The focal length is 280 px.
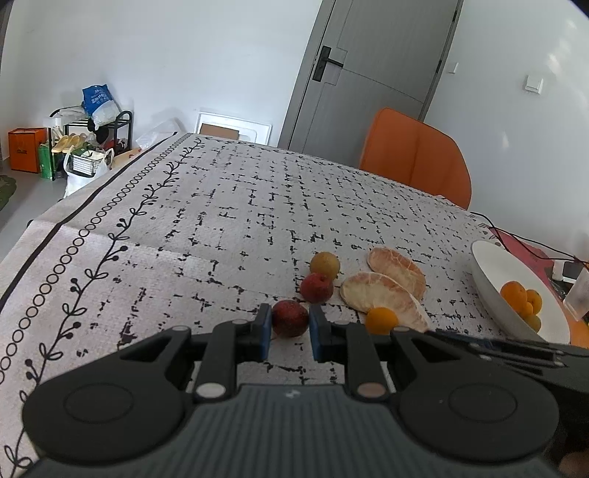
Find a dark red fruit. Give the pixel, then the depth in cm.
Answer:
(290, 318), 13.9 cm

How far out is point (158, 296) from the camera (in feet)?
0.544

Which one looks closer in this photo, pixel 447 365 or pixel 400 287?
pixel 447 365

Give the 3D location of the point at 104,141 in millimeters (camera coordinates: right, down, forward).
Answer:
(-1215, -674, 1374)

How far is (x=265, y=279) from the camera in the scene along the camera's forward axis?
0.213m

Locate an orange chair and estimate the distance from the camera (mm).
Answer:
(416,158), 815 mm

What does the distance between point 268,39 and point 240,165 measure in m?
1.403

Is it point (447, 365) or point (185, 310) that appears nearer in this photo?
point (447, 365)

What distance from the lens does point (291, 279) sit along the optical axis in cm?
22.1

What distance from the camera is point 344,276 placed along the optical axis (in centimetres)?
24.2

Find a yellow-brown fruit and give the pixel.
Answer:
(325, 262)

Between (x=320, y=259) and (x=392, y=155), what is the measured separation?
2.166 ft

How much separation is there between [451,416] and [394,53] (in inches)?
74.01

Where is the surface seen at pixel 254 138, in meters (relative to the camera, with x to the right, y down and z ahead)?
(-0.231, -0.664, 1.609)

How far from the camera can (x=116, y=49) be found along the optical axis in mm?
1146

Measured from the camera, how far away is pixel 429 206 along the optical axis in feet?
1.565

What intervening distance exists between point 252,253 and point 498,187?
122.3cm

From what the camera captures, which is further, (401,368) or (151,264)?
(151,264)

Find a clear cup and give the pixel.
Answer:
(580, 294)

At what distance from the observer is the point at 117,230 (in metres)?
0.200

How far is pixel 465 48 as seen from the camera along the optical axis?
1096mm
